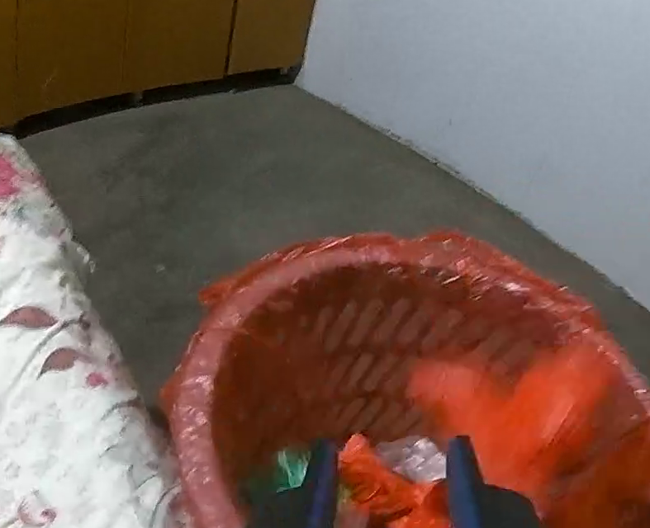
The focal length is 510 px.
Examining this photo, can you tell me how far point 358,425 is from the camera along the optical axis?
1.308ft

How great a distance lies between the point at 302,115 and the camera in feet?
6.085

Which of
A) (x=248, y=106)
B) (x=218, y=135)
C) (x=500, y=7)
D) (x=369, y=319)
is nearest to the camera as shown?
(x=369, y=319)

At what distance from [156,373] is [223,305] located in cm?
64.5

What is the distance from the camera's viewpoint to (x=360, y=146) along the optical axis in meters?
1.709

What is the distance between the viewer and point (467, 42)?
145.8cm

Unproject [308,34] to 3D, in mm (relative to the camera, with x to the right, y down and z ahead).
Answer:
(-93, -968, 1983)

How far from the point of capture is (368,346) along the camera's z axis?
0.363 m

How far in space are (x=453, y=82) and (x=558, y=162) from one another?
439 mm

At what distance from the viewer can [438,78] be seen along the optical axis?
1584 millimetres

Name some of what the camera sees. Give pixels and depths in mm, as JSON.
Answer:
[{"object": "red bin", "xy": [246, 360], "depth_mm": 257}]

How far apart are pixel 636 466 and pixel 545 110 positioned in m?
1.306

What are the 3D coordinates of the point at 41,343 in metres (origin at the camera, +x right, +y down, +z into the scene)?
(-0.143, 0.034, 0.223)

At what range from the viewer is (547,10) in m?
1.224

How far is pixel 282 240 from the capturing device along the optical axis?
1.205 metres

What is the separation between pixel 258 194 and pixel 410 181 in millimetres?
496

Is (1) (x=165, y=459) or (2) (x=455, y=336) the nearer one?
(1) (x=165, y=459)

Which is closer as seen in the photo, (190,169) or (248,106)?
(190,169)
